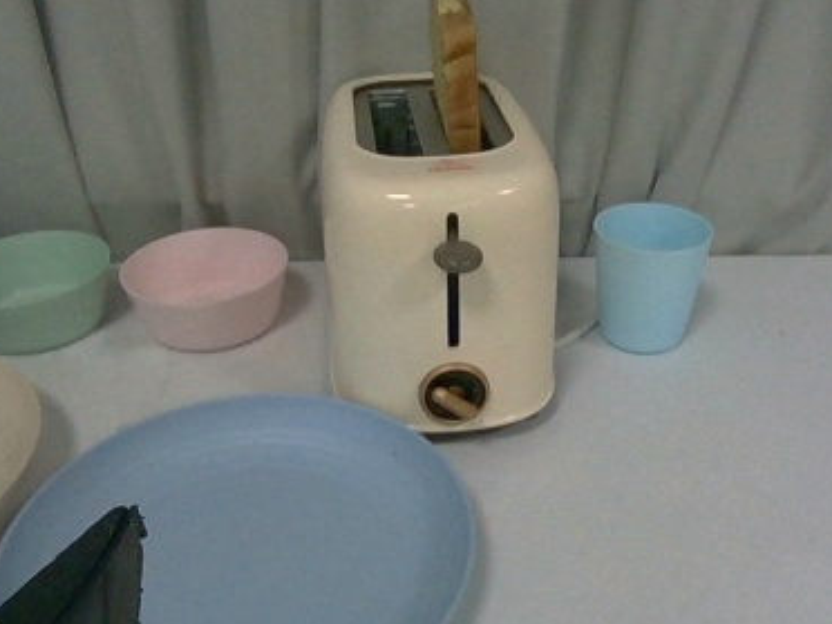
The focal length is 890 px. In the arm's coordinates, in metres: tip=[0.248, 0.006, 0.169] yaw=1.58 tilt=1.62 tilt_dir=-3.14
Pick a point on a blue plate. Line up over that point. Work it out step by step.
Blue plate: at (309, 549)
Where the gripper would land: below the picture
Gap right in the picture ≈ -0.060 m
Gap up in the picture ≈ 0.264 m
Picture right, in the arm's axes = (cos(yaw), sin(yaw)) = (cos(1.58), sin(1.58)) = (-0.009, 1.000)
Picture up, in the arm's axes = (-sin(yaw), cos(yaw)) = (-1.000, -0.009)
Move = gap right * picture right + gap up * picture up = -0.060 * (-0.009, 1.000) + 0.264 * (-1.000, -0.009) = (-0.263, -0.062) m
Target = tip + move = (0.248, 0.006) + (-0.263, -0.062) = (-0.015, -0.056) m
Length of the move = sqrt((-0.263)^2 + (-0.062)^2) = 0.270 m
Lined up before moving (within 0.02 m)? 0.270 >= 0.02, so no
